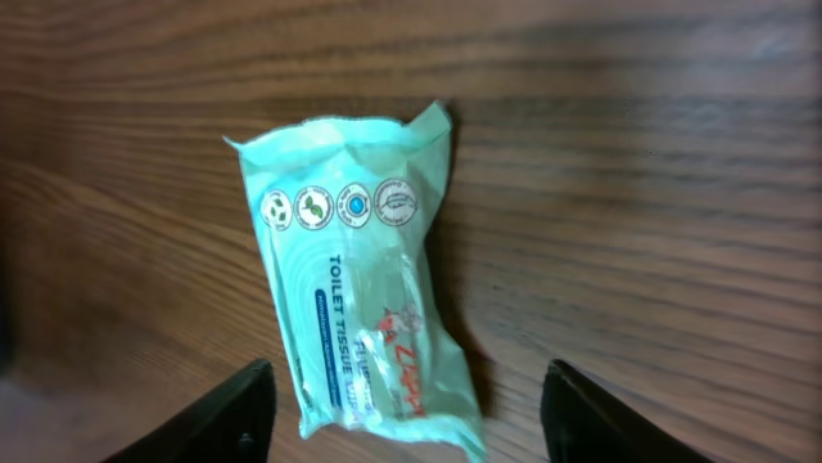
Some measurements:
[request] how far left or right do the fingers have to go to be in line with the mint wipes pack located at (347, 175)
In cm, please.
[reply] 1.9 centimetres left, roughly.
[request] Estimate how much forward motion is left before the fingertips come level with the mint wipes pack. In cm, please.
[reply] About 5.7 centimetres, forward only.
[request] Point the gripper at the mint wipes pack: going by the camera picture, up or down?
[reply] That's a move up.
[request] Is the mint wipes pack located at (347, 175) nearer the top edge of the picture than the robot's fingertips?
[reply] Yes.
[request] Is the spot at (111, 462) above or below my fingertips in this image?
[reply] The spot at (111, 462) appears below the fingertips in the image.
